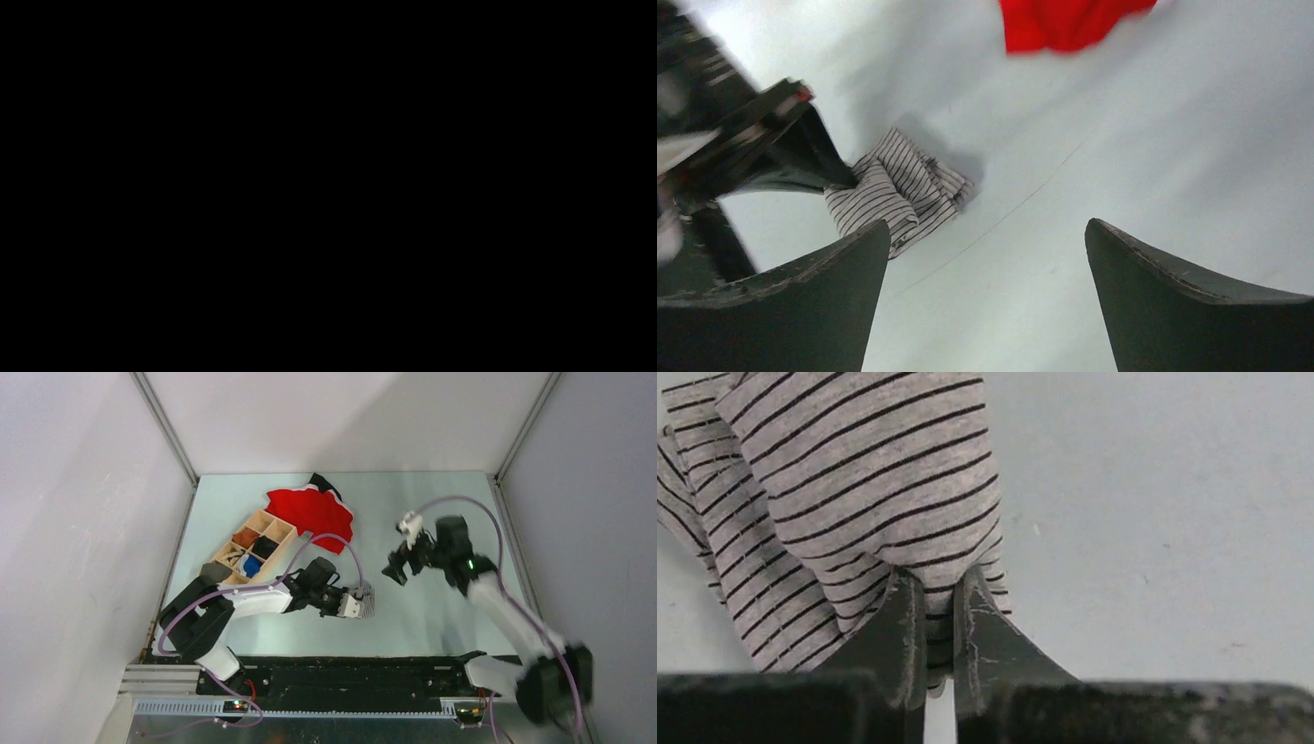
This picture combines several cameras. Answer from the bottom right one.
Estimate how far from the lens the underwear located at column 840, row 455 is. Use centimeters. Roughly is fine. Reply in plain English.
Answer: Seen from the camera, the underwear located at column 840, row 455 lies at a depth of 13 cm.
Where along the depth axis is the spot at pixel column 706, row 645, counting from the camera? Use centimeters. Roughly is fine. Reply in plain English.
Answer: The distance between the lens and the spot at pixel column 706, row 645 is 20 cm.
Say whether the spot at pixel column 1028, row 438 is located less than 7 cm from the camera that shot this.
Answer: no
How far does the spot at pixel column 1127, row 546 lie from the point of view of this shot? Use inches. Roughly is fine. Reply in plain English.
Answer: The range from the camera to the spot at pixel column 1127, row 546 is 7 in.
